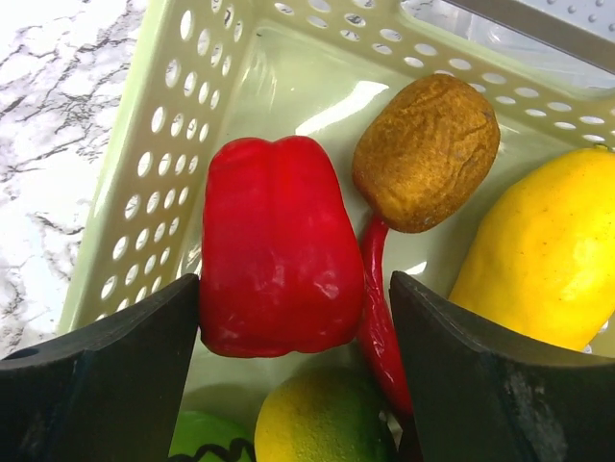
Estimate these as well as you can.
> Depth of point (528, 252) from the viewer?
It's roughly 147 mm from the lens.
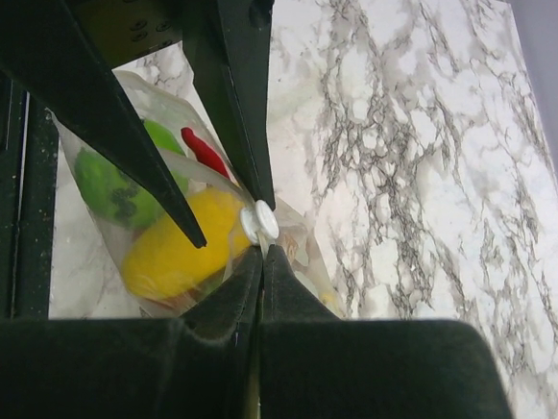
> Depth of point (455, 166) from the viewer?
It's roughly 535 mm from the lens.
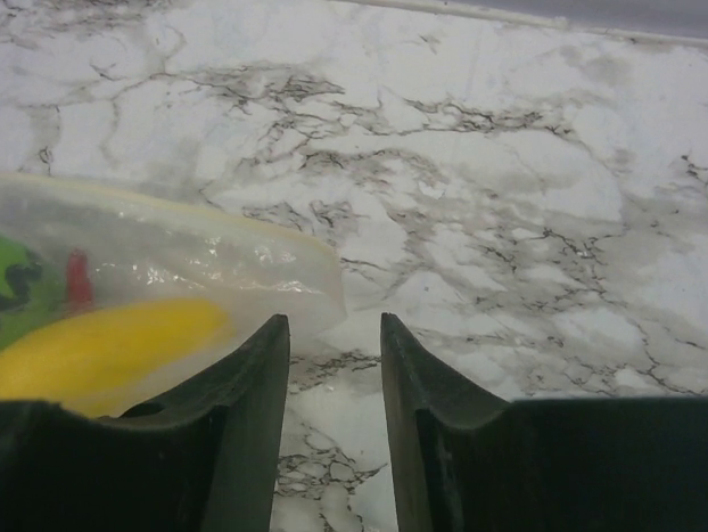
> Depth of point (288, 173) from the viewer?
It's roughly 274 mm from the lens.
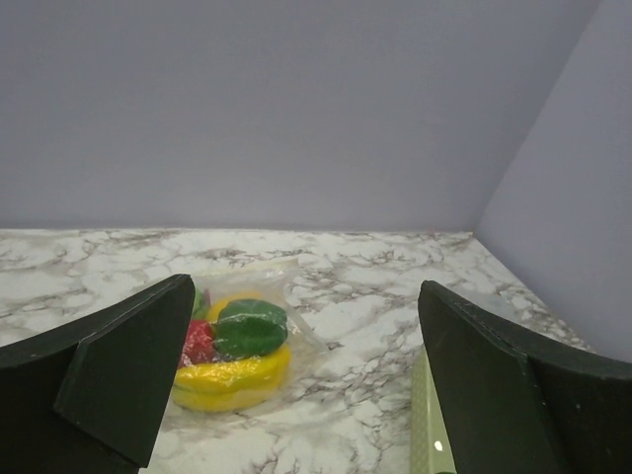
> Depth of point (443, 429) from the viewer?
It's roughly 482 mm from the lens.
